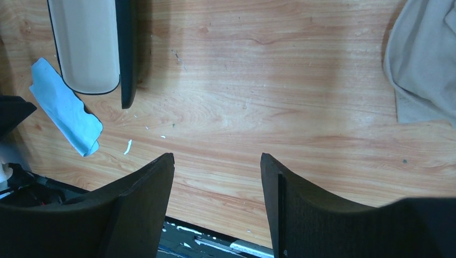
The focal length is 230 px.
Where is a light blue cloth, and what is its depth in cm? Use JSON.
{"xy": [78, 123], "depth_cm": 35.3}
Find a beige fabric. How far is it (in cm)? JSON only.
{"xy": [420, 54], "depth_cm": 15.0}
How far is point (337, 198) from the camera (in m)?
0.077
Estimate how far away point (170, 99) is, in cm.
26.9
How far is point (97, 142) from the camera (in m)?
0.354
